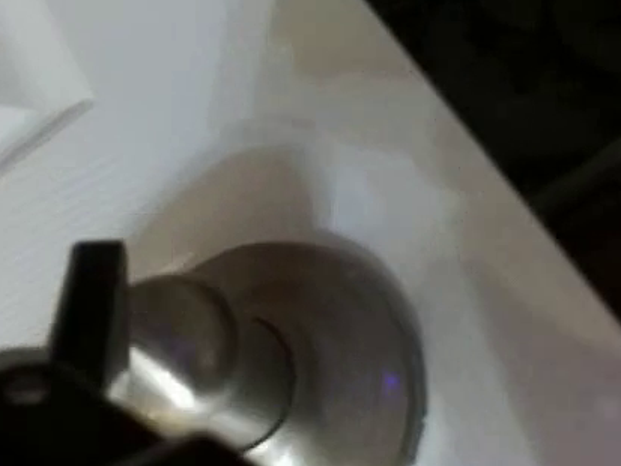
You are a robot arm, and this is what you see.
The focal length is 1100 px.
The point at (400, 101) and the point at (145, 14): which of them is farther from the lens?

the point at (145, 14)

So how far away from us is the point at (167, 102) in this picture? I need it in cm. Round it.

27 cm

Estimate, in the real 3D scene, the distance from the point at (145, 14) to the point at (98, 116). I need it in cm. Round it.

3 cm

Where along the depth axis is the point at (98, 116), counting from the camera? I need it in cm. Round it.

28 cm

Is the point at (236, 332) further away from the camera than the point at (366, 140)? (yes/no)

no

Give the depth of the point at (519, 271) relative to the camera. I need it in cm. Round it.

22 cm

